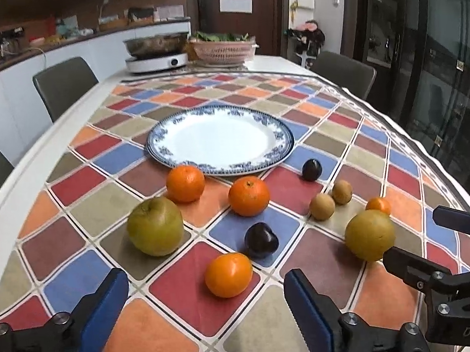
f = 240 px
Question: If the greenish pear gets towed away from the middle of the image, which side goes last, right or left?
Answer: right

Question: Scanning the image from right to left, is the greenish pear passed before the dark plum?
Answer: no

